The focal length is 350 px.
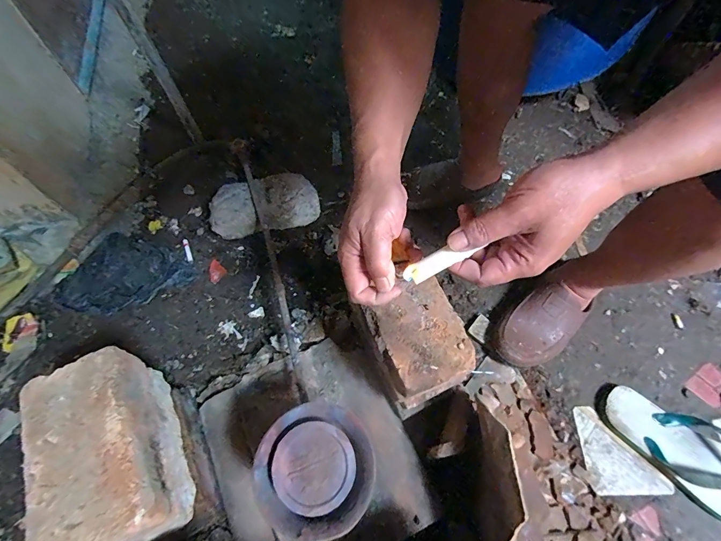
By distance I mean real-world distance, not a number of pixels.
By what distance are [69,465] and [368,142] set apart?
0.437 metres

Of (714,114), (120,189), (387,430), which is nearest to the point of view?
(714,114)

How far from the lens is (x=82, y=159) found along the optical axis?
0.808 metres

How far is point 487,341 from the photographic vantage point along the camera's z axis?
648 millimetres

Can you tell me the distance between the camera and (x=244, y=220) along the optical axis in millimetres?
710

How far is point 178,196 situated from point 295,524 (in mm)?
725

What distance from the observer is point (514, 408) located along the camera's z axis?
1.943ft

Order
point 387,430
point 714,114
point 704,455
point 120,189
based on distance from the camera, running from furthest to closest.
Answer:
point 120,189, point 704,455, point 387,430, point 714,114

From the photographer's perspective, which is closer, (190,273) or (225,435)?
(225,435)

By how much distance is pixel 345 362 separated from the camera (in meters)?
0.593

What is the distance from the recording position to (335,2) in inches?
45.94

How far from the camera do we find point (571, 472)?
0.556 metres

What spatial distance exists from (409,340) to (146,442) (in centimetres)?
32.2

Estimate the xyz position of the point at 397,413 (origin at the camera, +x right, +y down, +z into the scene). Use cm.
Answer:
(5.6, 21.7, 53.8)

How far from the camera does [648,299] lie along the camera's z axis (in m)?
0.715

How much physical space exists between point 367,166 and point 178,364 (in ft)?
1.624

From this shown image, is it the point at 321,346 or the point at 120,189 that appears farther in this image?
the point at 120,189

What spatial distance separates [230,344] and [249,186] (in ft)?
1.044

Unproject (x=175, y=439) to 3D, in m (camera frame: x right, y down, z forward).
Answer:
(-0.251, 0.230, 0.481)

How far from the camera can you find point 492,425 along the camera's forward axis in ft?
1.366

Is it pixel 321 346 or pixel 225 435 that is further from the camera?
pixel 321 346

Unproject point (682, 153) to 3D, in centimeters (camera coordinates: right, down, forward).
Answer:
(22.0, -8.0, 24.1)

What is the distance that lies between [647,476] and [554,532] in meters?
0.192
